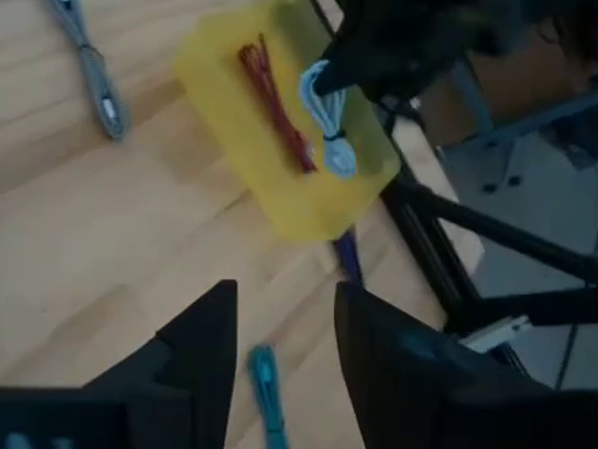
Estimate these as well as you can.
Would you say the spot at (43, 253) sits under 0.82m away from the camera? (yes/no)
yes

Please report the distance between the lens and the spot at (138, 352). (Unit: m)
0.065m

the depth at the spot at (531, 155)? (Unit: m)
3.447m

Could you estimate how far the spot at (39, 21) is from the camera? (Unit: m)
0.365m

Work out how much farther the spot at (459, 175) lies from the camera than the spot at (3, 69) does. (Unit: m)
2.318m

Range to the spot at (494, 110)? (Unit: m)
2.081m

